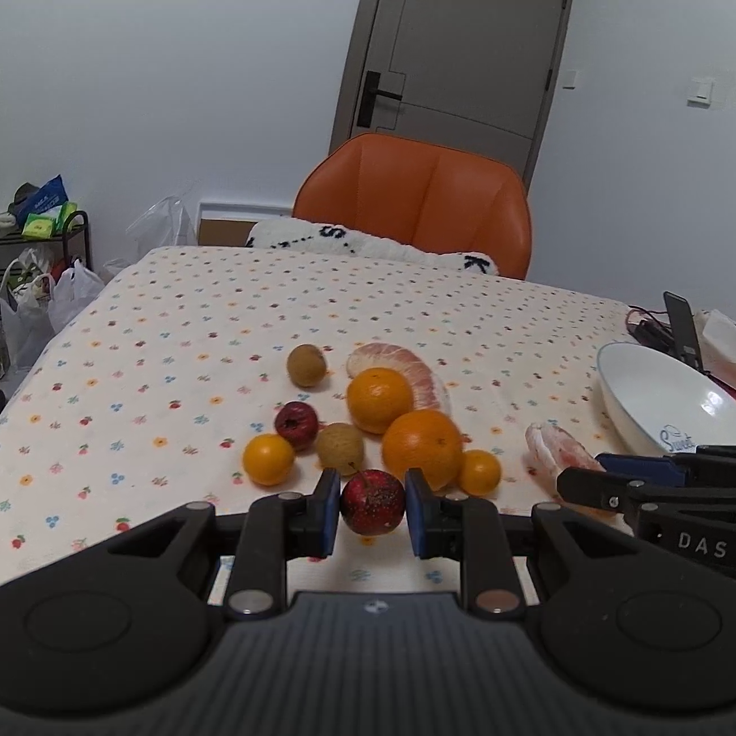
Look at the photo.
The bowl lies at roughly 32.6 centimetres from the camera.
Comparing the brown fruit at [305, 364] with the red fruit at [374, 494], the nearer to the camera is the red fruit.
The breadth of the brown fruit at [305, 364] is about 2.5 centimetres.
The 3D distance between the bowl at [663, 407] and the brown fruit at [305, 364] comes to 32.1 centimetres.
